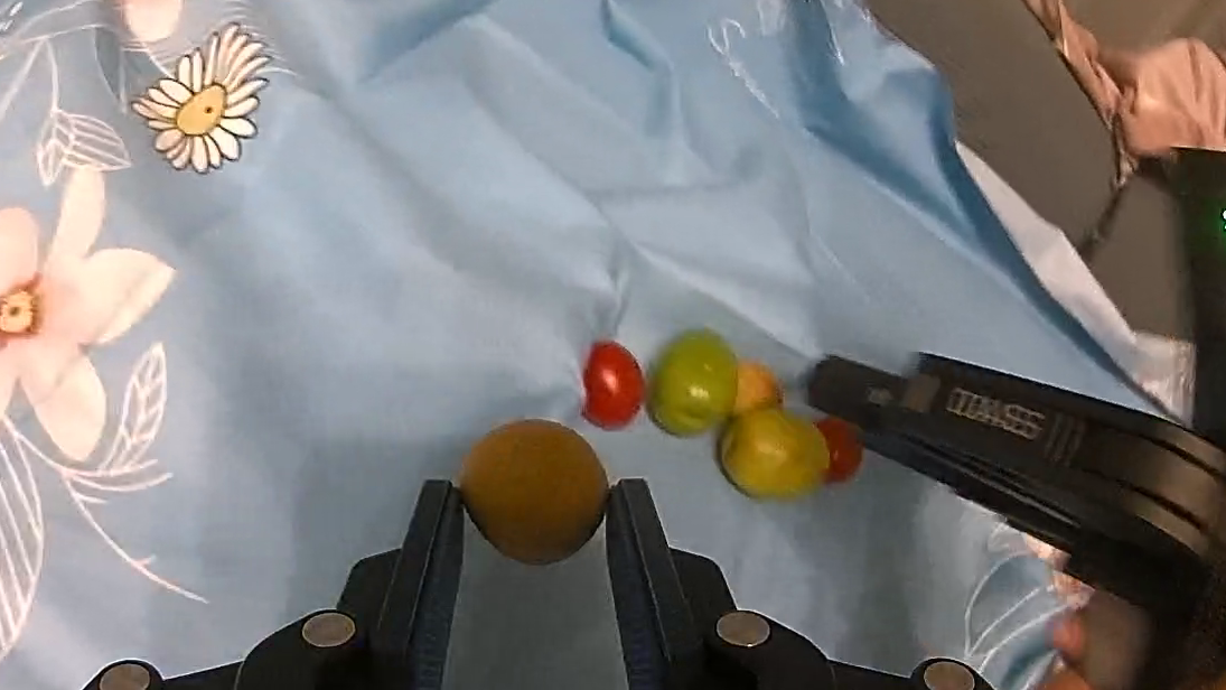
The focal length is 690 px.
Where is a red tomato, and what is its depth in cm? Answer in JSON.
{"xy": [614, 375], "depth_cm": 23.3}
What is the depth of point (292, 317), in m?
0.21
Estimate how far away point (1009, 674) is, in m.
0.24
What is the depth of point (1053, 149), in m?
0.46
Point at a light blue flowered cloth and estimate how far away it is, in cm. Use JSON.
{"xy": [104, 319], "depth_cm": 17.5}
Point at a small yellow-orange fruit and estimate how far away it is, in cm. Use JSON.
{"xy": [533, 482], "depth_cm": 11.4}
